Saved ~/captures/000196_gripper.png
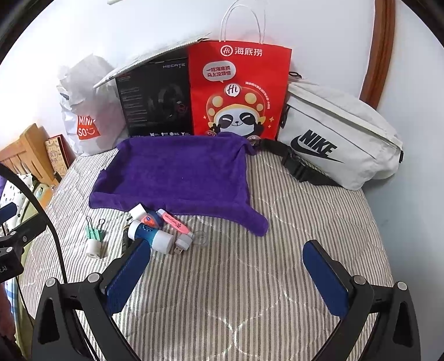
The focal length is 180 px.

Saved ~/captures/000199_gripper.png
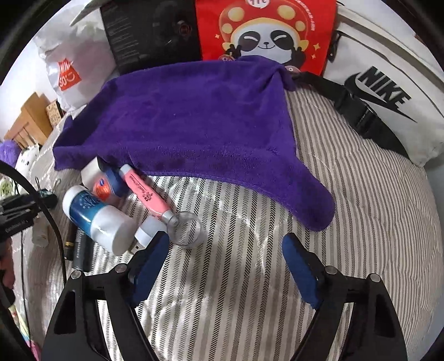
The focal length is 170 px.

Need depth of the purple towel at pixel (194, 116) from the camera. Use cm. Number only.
19.9

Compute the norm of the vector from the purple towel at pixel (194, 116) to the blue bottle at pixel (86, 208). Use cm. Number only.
16.0

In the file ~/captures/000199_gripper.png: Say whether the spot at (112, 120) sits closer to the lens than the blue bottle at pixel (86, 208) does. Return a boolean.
False

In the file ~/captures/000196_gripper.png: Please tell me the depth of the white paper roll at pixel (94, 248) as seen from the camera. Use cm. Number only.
25.3

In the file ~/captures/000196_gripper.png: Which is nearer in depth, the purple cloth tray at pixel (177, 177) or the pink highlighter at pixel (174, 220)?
pink highlighter

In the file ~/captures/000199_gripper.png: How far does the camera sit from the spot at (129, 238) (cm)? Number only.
12.2

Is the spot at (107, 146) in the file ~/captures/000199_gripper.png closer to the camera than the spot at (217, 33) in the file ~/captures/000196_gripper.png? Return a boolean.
True

